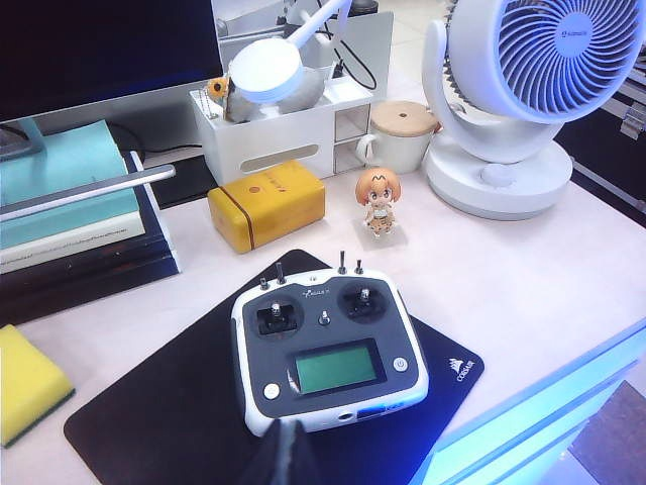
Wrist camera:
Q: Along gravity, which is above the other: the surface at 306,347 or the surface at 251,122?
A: surface at 251,122
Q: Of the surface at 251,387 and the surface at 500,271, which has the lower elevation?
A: surface at 500,271
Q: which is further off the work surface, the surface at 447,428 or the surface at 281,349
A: surface at 281,349
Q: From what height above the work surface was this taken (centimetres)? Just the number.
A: 41.6
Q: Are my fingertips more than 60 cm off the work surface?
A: nope
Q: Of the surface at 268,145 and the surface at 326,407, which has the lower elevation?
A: surface at 326,407
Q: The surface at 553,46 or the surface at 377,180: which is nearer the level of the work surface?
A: surface at 377,180
